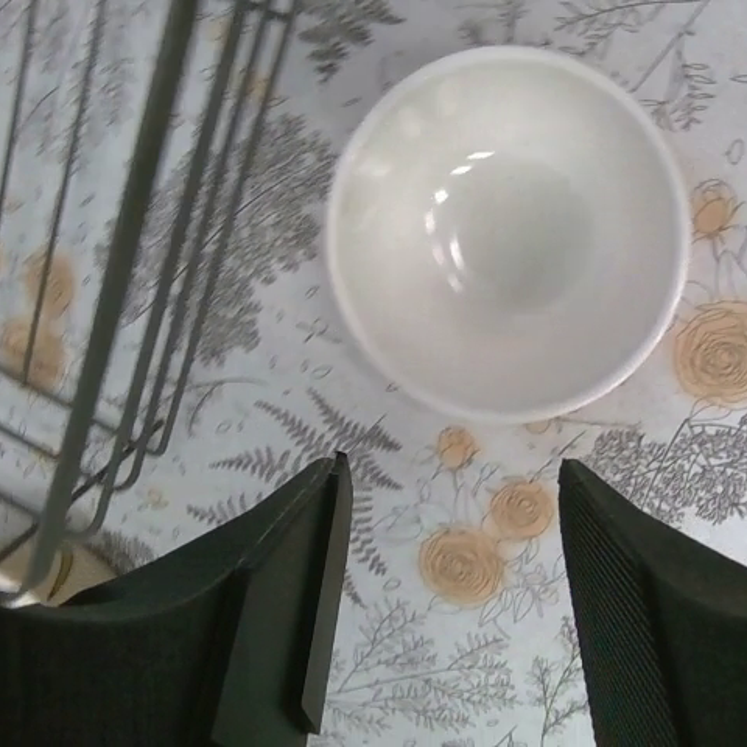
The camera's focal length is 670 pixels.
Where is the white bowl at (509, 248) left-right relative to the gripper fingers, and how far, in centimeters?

That's 2.1 centimeters to the right.

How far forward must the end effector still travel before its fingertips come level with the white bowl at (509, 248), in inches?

The white bowl at (509, 248): 5.1 inches.

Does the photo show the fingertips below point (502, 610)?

No.

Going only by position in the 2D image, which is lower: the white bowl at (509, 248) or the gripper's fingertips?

The gripper's fingertips are lower in the 2D image.

